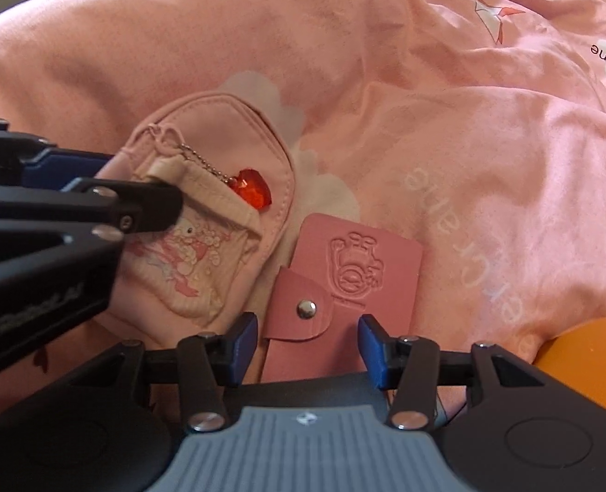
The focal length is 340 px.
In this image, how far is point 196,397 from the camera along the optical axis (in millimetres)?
62

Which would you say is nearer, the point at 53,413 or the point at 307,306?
the point at 53,413

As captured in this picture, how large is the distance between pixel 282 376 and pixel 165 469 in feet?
0.35

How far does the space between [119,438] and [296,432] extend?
0.106 feet

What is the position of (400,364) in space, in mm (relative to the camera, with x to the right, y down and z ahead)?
(27, 34, 87)

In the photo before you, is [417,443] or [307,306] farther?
[307,306]

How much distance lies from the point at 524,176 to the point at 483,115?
0.168 feet

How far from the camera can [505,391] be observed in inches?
2.27

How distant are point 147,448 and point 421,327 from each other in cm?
14.8

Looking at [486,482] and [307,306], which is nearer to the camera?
[486,482]

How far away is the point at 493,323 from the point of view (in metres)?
0.16

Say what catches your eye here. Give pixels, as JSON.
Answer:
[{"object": "pink leather card wallet", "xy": [347, 284]}, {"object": "red gem charm", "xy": [252, 194]}, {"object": "small pink fabric pouch", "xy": [222, 186]}]

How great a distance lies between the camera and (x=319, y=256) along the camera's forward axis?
0.16 m

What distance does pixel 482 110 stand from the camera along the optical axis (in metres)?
0.20

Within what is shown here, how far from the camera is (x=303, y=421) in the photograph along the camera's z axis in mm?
56

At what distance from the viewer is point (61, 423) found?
0.148 feet

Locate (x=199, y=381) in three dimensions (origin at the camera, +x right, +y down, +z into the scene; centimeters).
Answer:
(-2.3, 3.1, 6.8)

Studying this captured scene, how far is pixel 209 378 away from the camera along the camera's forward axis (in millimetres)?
70
